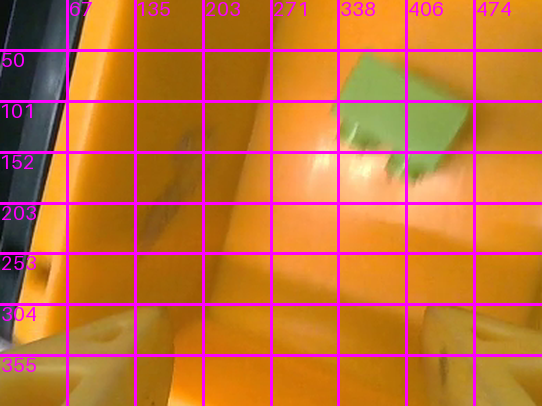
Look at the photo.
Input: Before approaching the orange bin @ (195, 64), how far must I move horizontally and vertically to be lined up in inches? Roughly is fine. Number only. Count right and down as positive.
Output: -1, -1
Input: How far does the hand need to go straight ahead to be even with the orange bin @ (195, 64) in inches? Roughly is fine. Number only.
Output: 3
